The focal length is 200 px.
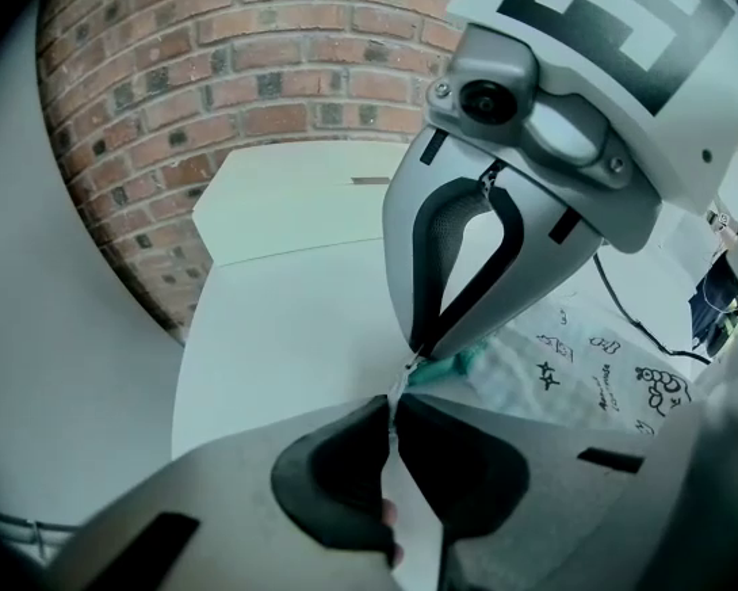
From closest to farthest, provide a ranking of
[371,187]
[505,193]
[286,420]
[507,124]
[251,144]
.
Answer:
[507,124], [505,193], [286,420], [371,187], [251,144]

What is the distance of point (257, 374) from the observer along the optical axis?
12.1 cm

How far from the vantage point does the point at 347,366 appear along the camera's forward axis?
0.128 metres

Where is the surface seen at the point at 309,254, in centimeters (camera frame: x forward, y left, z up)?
(19.8, 5.9, 4.1)

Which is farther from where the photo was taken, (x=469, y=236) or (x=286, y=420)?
(x=469, y=236)

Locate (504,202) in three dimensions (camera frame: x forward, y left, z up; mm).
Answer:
(82, -65, 46)

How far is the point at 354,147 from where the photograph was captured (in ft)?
0.888

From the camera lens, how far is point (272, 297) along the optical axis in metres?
0.162

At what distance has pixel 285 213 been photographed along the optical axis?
0.562 ft

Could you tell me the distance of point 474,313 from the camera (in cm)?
10.2

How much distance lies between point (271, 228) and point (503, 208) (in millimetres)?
182

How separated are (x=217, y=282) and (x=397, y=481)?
0.209 metres

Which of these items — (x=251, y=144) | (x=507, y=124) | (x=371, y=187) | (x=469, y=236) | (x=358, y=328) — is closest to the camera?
(x=507, y=124)

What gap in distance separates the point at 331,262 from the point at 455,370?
141 millimetres

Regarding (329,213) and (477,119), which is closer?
(477,119)

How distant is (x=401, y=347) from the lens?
0.138 metres

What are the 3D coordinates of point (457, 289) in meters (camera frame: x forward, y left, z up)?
(0.176, -0.080, 0.006)

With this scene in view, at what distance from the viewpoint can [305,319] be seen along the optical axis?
15.0cm

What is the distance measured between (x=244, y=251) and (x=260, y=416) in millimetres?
148

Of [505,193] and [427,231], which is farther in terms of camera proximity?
[427,231]

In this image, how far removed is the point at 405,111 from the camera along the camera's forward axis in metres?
0.314

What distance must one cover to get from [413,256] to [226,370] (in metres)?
0.142
